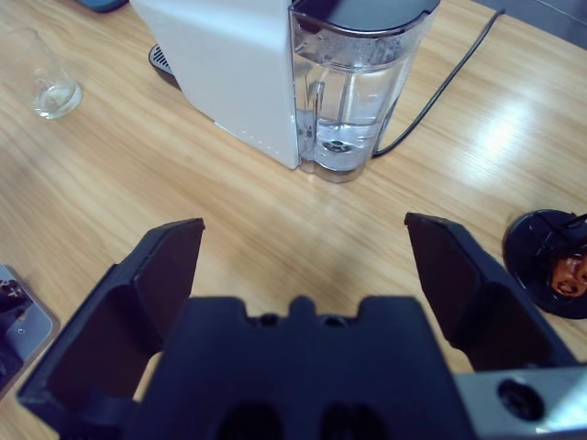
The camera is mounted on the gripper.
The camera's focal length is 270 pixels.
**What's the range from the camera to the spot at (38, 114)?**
36.0 cm

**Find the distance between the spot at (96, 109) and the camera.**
36.0 cm

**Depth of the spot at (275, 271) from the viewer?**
27.4 cm

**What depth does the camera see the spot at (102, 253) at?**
28.6 cm

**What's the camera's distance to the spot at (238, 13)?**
18.2 cm

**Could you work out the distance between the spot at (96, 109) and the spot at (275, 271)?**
33.3 cm

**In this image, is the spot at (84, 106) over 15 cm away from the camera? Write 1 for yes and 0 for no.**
1

